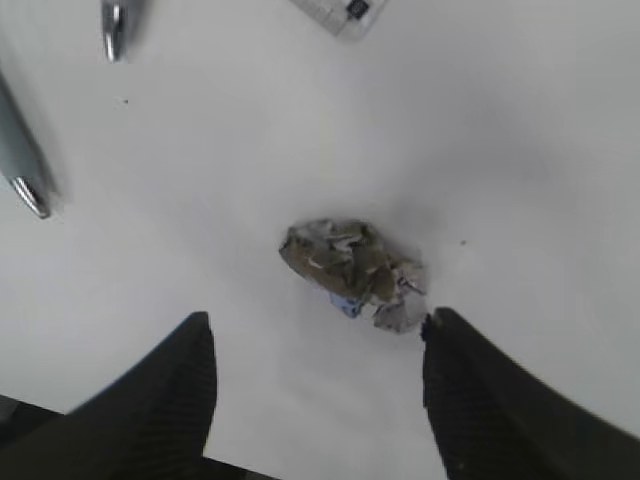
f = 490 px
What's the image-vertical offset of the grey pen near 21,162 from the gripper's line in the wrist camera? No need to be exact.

21 millimeters up.

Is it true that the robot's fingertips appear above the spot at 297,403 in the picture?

Yes.

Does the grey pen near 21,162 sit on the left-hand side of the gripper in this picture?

Yes.

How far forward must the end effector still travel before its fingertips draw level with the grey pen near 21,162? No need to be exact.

66 millimeters.

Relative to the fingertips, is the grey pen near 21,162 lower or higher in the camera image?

Higher.

